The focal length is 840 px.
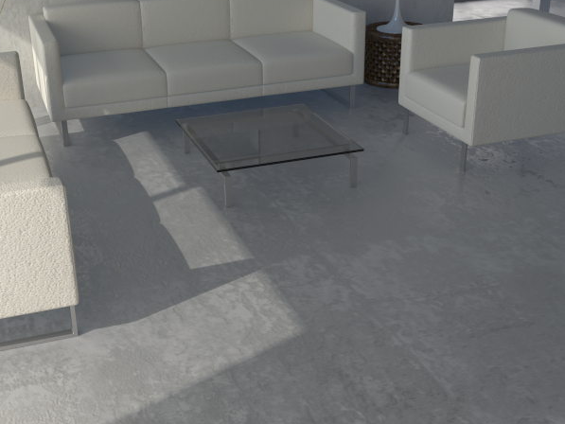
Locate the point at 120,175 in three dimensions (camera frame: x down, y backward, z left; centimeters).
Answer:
(-19, -423, 82)

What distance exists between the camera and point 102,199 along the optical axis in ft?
13.0

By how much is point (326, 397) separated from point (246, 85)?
261cm

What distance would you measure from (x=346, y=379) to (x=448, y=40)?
2.51 m

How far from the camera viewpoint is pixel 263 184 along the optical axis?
411 centimetres

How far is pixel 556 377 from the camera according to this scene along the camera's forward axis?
2.69m

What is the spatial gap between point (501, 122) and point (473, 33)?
2.47ft

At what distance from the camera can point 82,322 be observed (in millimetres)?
2976

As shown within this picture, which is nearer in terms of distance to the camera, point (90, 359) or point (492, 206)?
point (90, 359)

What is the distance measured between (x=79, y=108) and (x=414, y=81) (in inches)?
71.8

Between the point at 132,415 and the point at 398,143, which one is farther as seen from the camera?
the point at 398,143

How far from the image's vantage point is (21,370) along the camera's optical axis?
2.71 metres

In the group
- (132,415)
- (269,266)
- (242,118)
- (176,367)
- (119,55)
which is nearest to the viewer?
(132,415)

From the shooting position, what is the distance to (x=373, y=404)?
8.40 ft

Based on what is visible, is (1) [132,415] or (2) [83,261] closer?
(1) [132,415]

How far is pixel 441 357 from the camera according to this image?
2.79 metres

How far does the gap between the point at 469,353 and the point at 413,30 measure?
2.22 m

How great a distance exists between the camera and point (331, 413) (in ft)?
8.28

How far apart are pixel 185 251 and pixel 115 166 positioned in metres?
1.07

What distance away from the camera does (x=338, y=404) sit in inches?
101

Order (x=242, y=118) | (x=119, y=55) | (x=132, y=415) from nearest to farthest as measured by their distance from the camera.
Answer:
(x=132, y=415) → (x=242, y=118) → (x=119, y=55)

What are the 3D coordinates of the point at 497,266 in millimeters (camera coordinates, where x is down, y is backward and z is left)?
(213, -3346, -842)

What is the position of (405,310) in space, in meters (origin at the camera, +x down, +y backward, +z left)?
(0.35, -3.05, -0.44)
